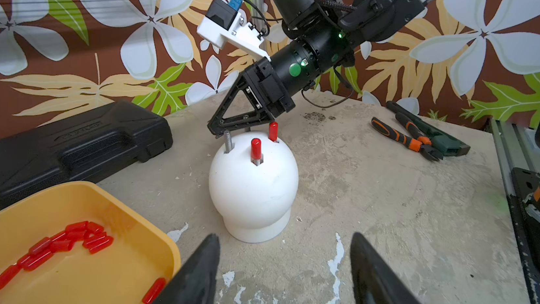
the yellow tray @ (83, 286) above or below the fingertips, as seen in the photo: Below
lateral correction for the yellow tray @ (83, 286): Left
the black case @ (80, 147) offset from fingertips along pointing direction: 10 in
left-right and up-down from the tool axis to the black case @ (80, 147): Left 13 in, down 4 in
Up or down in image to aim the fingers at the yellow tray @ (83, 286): Down
